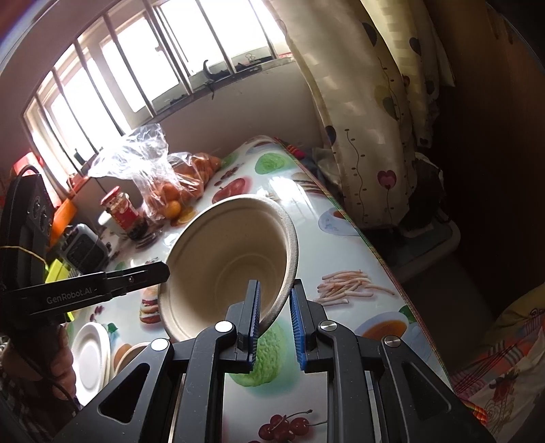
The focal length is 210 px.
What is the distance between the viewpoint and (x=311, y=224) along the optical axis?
27.1 cm

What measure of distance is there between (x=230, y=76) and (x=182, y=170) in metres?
0.33

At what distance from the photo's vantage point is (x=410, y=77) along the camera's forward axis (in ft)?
1.35

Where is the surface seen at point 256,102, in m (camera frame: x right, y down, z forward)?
(-0.048, -0.393, 0.549)

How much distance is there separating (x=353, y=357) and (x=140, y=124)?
2.701ft

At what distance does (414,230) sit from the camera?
54.0 cm

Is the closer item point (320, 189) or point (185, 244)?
point (185, 244)

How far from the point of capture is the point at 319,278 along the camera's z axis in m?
0.22

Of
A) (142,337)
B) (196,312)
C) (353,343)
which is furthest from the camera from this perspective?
(142,337)

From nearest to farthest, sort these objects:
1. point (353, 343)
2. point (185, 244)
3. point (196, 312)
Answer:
point (353, 343)
point (196, 312)
point (185, 244)

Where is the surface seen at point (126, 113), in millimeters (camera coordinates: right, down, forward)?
(-526, -427, 531)

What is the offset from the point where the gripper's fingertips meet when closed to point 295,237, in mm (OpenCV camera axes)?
(14, -33, 4)

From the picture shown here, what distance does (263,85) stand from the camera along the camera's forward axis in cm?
51.9

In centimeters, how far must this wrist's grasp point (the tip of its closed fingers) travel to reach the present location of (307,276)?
10.3

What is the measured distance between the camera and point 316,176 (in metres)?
0.58

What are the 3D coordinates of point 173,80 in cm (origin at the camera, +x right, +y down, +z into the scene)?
(-34.2, -52.2, 52.5)

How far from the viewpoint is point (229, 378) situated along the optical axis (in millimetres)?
177

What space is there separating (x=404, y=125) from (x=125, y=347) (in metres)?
0.68

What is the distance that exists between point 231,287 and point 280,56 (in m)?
0.66

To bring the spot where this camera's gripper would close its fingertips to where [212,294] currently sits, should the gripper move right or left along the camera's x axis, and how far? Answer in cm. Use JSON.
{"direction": "left", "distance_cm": 5.7}

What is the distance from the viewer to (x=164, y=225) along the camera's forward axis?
0.45 metres

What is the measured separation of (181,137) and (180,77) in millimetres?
201

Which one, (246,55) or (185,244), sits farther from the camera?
(246,55)

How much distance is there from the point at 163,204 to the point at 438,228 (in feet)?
2.59

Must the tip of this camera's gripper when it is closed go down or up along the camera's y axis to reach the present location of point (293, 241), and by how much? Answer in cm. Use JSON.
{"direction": "up", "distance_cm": 3.0}

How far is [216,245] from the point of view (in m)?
0.19

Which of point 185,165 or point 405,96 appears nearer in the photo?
point 405,96
